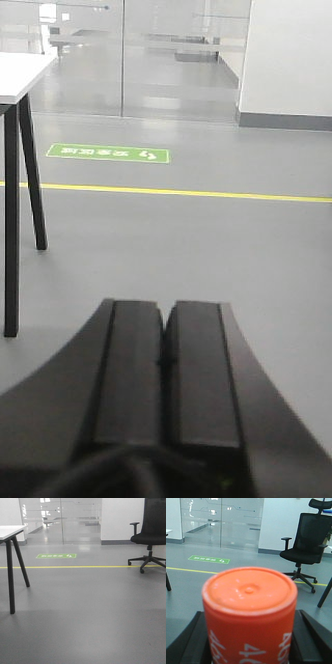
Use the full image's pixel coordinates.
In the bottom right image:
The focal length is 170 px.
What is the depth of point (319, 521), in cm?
237.4
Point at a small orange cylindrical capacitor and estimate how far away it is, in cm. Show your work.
Pixel: (249, 598)
Endpoints: (204, 615), (294, 615)
Apparent size = 294 − 204 = 90 px
True size ≈ 4.1 cm
Depth = focal length × true size / apparent size = 170 × 4.1 / 90 = 7.7 cm
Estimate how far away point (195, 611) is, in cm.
176.5
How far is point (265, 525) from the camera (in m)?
3.74
